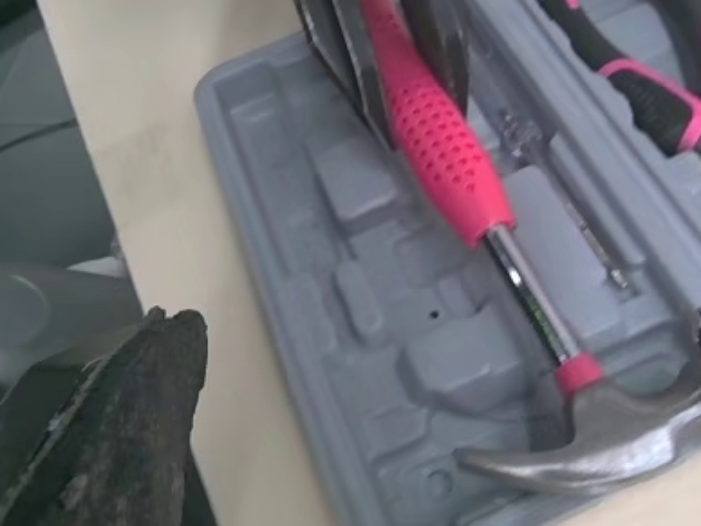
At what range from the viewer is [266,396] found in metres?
0.226

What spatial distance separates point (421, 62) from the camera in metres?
0.229

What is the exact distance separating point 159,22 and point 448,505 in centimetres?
24.5

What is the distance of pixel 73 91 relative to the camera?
315mm

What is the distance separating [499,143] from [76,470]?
0.660 ft

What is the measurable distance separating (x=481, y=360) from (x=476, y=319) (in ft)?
0.042

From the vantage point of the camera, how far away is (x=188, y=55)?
310 millimetres

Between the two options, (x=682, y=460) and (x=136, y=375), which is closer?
(x=136, y=375)

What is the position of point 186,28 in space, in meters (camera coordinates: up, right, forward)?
(0.103, -0.072, 0.318)

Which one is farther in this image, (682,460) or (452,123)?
(452,123)

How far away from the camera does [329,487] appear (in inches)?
7.65

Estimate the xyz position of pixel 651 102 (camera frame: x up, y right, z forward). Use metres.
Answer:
(0.053, 0.099, 0.227)

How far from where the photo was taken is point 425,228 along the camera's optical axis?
0.760ft

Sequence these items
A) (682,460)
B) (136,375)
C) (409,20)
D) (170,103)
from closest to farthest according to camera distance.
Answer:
(136,375), (682,460), (409,20), (170,103)

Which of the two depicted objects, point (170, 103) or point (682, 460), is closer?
point (682, 460)

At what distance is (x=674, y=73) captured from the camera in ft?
0.788

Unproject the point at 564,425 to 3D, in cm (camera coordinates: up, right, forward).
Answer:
(-4.3, 5.7, 18.6)

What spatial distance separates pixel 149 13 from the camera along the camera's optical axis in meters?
0.329

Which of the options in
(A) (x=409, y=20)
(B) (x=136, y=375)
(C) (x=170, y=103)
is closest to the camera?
(B) (x=136, y=375)

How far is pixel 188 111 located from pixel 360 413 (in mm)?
152

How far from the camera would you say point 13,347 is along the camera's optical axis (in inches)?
15.82

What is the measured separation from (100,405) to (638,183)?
18.6cm

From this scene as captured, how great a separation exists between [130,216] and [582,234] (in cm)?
16.5
